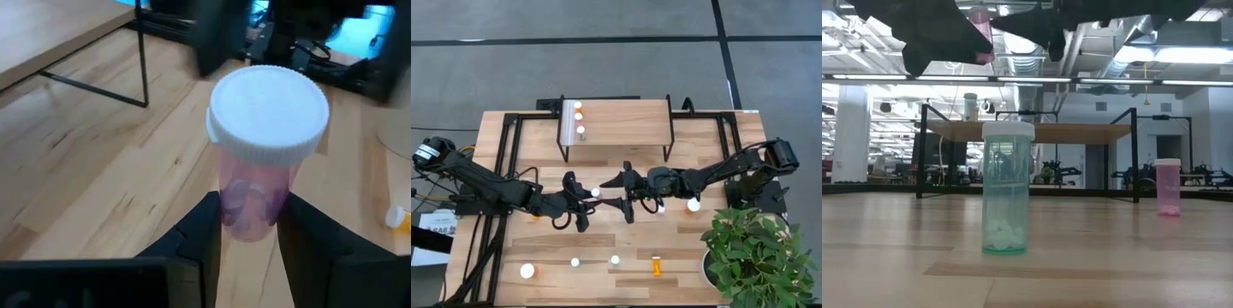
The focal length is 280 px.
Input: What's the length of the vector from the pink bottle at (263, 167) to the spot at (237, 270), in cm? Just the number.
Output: 23.6
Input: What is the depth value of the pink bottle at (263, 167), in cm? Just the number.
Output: 6.5
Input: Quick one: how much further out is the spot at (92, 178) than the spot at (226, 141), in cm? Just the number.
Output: 27.5
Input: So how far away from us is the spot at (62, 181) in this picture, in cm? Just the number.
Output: 33.0
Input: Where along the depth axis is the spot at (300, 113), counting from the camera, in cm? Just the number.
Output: 6.1
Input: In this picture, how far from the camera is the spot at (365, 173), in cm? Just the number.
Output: 38.2
